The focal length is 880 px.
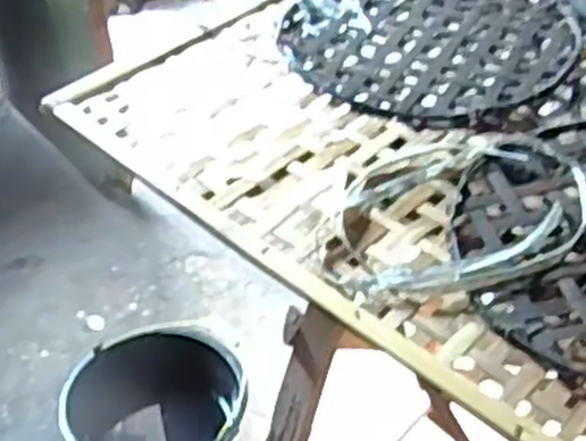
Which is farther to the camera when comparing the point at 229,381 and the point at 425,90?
the point at 229,381

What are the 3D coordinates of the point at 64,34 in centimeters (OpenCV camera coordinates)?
(-54.2, -44.0, 211.6)

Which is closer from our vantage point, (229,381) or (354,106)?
(354,106)

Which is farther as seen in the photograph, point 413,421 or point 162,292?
point 162,292

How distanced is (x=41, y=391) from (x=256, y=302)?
0.50 m

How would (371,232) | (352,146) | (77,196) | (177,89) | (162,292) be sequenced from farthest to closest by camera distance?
(77,196)
(162,292)
(177,89)
(352,146)
(371,232)

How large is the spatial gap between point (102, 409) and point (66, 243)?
0.73 m

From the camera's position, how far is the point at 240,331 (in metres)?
2.00

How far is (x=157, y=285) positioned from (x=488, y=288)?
1441mm

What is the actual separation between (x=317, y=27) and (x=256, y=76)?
0.14 metres

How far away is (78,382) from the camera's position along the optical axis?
5.391 feet

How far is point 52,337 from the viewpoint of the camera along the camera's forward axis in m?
2.02

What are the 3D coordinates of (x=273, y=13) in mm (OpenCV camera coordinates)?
(-28, -290, 1241)

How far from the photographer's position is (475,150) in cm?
98.4

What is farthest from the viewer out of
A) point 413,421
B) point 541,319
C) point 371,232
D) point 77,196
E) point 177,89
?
point 77,196

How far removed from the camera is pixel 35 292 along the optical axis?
2.15 metres

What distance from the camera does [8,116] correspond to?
2587 millimetres

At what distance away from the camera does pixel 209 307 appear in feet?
7.04

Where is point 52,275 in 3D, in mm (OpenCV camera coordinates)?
(-592, 136, 2193)

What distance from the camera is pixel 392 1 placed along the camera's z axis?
4.114 feet

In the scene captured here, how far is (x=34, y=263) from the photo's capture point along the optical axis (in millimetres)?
2250

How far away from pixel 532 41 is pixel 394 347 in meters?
0.55

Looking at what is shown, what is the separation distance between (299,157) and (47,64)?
1.46 metres
